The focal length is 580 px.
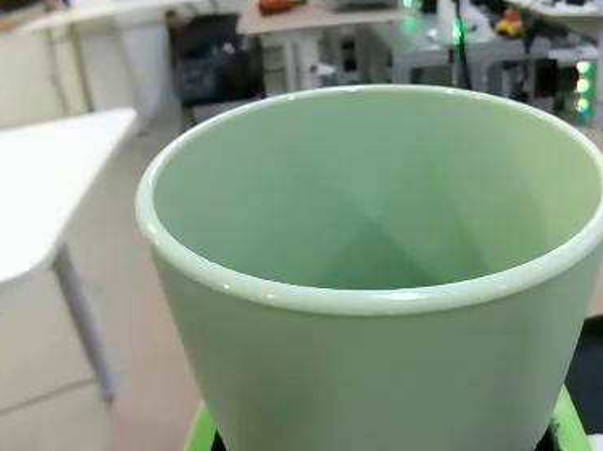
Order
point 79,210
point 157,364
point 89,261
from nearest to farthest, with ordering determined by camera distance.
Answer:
point 157,364 → point 79,210 → point 89,261

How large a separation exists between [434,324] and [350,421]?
2.0 centimetres

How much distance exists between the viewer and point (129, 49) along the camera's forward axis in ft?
11.023

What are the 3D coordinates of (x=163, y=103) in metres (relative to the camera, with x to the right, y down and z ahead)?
(-0.939, -0.815, 3.852)

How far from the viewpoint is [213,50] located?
9.157ft

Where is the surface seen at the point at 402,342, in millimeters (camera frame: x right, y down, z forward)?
(12, 14, 66)

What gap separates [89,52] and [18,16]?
0.811 m

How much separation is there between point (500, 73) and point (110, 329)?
167.9 cm

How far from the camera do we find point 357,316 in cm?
6.5

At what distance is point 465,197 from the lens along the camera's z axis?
0.409 ft

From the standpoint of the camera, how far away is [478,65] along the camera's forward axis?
190.9 centimetres

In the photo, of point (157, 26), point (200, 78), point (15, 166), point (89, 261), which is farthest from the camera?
point (157, 26)

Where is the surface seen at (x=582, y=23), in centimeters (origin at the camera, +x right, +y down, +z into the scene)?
(106.7, -76.9, 197.1)

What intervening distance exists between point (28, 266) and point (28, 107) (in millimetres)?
3490

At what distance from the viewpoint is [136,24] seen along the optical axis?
11.200ft

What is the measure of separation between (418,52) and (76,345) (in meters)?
1.495

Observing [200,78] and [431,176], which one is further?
[200,78]

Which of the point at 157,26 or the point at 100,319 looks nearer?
the point at 100,319

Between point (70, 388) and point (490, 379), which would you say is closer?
point (490, 379)

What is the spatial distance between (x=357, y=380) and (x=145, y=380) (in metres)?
0.385

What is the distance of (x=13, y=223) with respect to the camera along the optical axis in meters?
0.704

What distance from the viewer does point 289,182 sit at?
127mm

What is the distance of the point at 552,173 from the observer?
0.104 m
